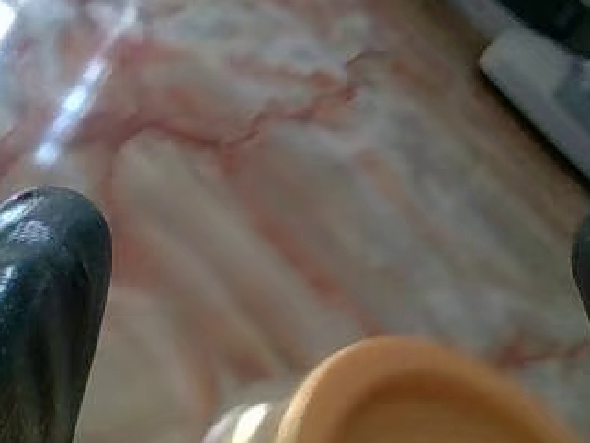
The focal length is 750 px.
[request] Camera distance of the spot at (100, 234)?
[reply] roughly 95 mm
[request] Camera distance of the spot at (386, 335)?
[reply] roughly 304 mm
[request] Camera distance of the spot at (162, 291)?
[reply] roughly 234 mm
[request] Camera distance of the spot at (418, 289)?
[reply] roughly 352 mm
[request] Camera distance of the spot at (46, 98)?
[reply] roughly 257 mm
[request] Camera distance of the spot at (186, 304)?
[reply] roughly 238 mm
